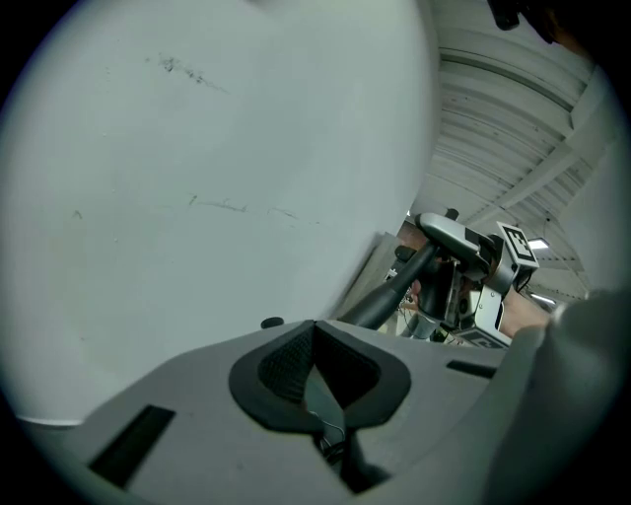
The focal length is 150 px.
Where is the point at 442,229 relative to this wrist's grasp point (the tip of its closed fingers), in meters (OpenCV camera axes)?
(0.137, -0.079, 0.030)

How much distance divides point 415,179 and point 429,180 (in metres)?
2.293

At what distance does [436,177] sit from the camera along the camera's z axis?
2275mm

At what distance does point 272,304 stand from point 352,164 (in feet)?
1.606

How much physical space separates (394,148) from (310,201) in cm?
53.4

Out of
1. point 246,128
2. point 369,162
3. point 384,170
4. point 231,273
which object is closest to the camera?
point 246,128

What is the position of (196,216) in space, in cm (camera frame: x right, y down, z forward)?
(-17.5, -5.1, 18.2)

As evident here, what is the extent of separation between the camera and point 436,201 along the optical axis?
3283 millimetres

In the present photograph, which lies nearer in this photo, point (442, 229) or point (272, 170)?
point (442, 229)

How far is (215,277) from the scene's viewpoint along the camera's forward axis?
253 millimetres

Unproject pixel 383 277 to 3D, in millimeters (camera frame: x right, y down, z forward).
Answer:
(409, 160, 854)

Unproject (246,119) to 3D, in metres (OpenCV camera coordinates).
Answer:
(-0.098, -0.188, 0.159)

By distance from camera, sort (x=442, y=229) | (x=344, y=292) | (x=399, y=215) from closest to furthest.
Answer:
(x=442, y=229), (x=344, y=292), (x=399, y=215)

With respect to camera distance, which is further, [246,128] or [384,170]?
[384,170]

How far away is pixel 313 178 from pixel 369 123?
0.879ft

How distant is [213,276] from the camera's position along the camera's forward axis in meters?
0.250

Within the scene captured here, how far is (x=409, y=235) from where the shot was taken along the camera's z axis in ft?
17.572

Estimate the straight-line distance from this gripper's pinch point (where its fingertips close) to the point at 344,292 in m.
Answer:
0.987

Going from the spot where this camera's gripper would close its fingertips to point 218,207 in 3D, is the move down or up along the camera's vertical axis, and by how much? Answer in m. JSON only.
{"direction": "up", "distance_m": 0.121}

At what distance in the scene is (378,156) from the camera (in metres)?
0.469

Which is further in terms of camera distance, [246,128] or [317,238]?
[317,238]

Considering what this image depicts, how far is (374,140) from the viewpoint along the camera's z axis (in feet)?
1.322

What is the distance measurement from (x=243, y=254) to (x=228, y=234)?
5.8 centimetres

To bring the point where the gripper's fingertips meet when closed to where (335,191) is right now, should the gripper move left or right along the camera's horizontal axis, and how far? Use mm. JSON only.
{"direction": "right", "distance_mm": 48}

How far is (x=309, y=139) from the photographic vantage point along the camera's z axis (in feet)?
0.826

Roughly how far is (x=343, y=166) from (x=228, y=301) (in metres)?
0.448

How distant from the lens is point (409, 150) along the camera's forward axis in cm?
68.6
